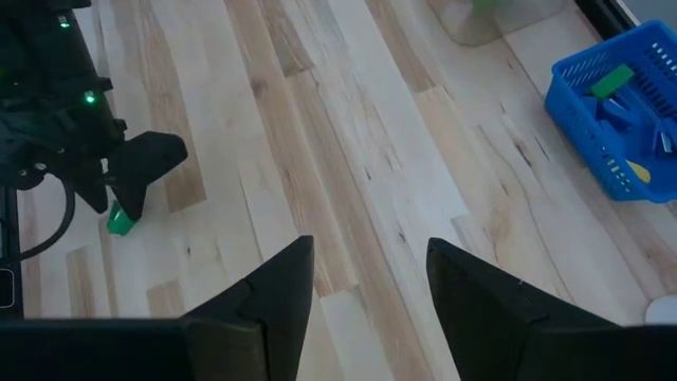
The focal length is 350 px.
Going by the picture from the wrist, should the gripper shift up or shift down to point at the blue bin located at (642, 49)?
up
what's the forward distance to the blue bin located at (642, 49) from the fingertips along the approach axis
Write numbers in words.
two hundred seventy-three millimetres
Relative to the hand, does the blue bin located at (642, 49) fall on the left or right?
right
